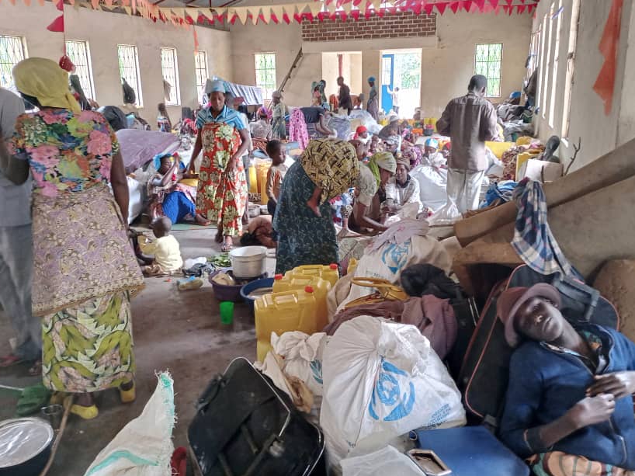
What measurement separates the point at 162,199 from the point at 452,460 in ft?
19.1

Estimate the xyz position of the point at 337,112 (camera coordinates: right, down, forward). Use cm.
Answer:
(53, -336, 1378)

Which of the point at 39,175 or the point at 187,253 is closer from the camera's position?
the point at 39,175

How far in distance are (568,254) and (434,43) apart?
1556 cm

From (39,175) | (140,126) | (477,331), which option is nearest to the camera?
(477,331)

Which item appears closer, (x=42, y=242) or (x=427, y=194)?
(x=42, y=242)

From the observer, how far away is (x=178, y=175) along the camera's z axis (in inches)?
287

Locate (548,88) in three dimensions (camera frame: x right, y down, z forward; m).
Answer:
(3.46, -2.25, 7.66)

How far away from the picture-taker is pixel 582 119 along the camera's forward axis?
407 cm

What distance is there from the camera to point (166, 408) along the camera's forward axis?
1.79 meters

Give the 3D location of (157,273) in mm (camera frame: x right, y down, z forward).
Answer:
(-1512, 338, 4903)

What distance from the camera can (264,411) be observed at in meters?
1.91

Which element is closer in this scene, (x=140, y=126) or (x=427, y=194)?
(x=427, y=194)

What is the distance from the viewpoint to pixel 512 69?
15.7m

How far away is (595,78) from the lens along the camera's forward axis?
3.56m

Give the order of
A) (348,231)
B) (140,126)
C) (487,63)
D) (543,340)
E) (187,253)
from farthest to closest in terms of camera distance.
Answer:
(487,63) > (140,126) > (187,253) > (348,231) > (543,340)

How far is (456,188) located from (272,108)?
279 inches

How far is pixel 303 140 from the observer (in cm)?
1162

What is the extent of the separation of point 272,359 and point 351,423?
2.04ft

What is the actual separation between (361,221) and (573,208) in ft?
7.48

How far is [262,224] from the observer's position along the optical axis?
18.3 feet

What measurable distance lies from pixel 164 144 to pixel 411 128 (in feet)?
28.1

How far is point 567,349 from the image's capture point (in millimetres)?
1629
